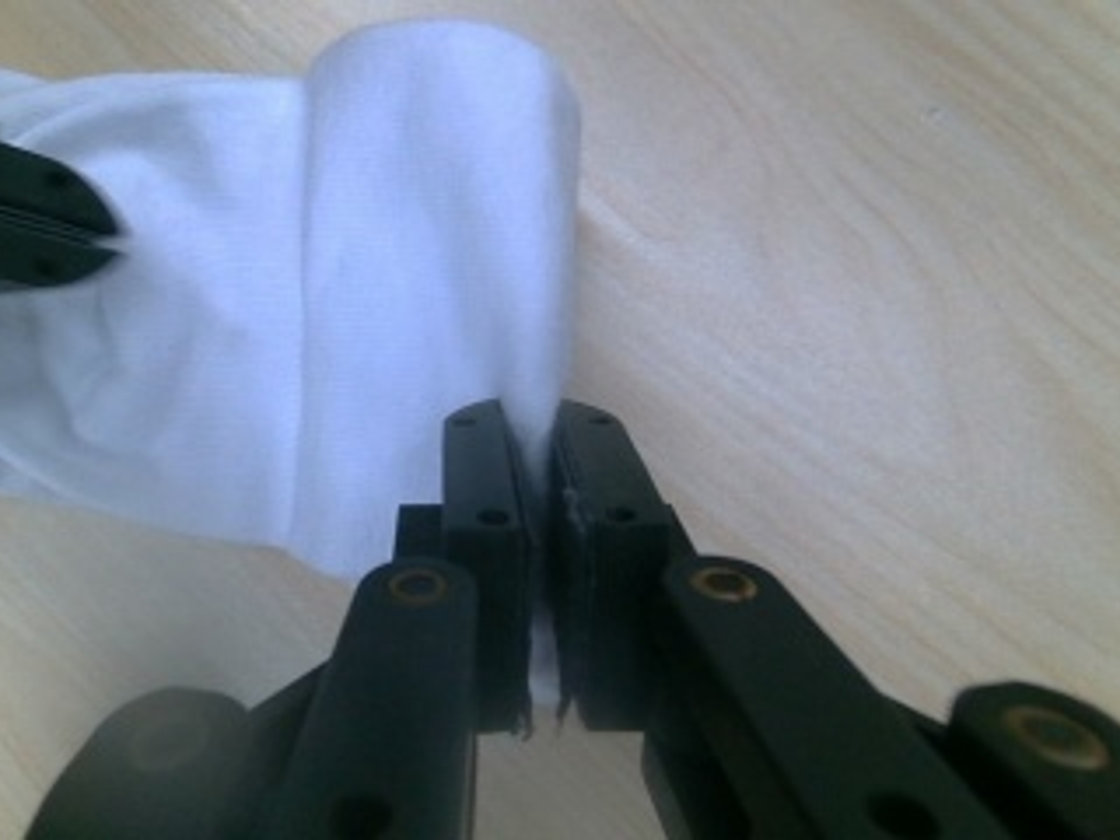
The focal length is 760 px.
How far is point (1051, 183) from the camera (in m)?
0.131
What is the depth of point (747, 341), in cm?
14.1
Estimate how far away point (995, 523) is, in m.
0.134
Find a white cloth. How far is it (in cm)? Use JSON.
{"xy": [211, 393], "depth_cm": 13.6}
